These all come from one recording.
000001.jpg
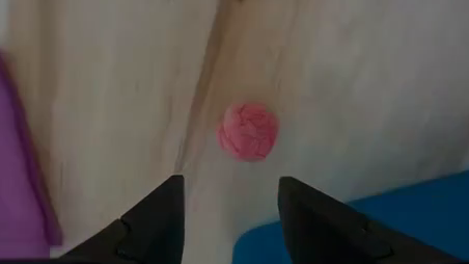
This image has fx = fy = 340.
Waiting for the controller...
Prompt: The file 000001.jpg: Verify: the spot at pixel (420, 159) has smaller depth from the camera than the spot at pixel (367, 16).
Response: No.

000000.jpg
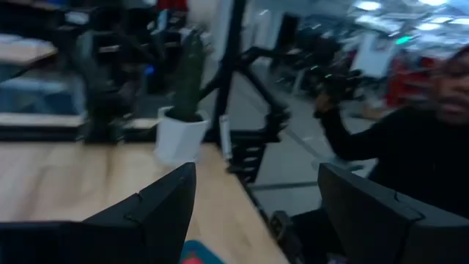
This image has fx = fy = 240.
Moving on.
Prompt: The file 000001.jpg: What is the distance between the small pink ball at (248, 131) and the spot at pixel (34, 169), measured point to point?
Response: 4.4 in.

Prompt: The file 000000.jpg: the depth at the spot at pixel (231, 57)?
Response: 29.0 in.

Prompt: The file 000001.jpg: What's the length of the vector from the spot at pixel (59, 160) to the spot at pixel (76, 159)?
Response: 0.4 in.

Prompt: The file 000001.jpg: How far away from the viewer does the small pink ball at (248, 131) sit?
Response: 6.3 in.

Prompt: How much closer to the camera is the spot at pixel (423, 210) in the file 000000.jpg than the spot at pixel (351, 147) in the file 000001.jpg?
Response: 4.3 in.

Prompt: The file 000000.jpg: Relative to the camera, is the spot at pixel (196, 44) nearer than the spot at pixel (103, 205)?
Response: No.

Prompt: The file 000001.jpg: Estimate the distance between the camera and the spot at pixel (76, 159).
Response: 6.6 in.

